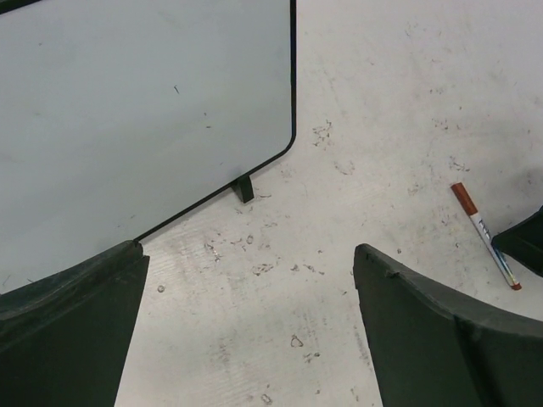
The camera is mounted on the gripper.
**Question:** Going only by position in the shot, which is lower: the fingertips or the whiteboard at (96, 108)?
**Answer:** The fingertips.

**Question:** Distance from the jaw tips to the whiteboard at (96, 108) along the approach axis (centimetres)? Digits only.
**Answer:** 11.4

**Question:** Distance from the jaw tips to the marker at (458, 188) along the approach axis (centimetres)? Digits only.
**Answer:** 21.8

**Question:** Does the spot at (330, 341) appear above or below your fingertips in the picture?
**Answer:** Below.

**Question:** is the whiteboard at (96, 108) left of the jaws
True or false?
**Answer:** True.

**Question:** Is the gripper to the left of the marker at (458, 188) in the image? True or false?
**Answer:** True.

